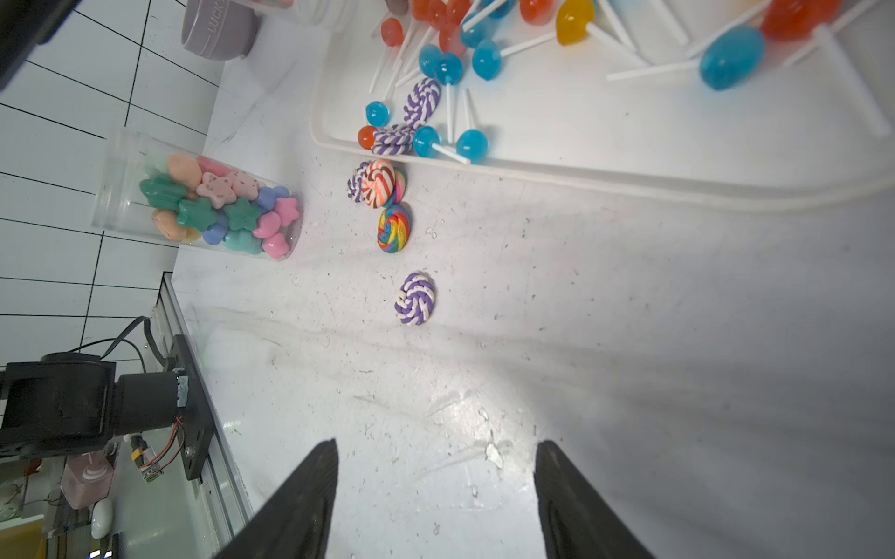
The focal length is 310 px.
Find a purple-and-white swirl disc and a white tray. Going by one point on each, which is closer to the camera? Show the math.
Purple-and-white swirl disc: pixel (415, 303), depth ~ 16.7 cm
White tray: pixel (769, 144), depth ~ 8.9 cm
Depths: 8.9 < 16.7
Closer: white tray
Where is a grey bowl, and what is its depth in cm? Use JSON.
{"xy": [219, 30], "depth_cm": 38.5}
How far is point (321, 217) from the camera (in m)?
0.249
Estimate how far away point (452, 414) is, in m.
0.148
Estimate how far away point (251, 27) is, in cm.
41.1
